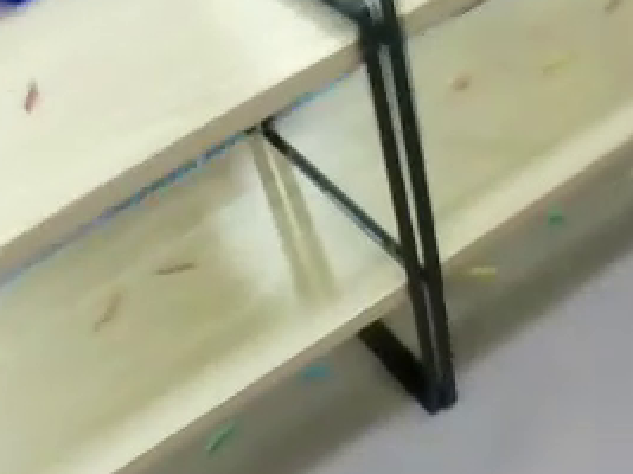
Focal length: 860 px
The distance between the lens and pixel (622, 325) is 66.2 cm.
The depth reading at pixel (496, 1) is 70.6 cm.
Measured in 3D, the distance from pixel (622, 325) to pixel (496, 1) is 28.9 cm.
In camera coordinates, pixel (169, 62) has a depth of 41.4 cm.
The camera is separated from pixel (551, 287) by 69.9 cm.
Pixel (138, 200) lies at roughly 63.0 cm from the camera.
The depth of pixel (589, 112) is 59.5 cm.
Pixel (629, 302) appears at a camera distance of 67.4 cm.
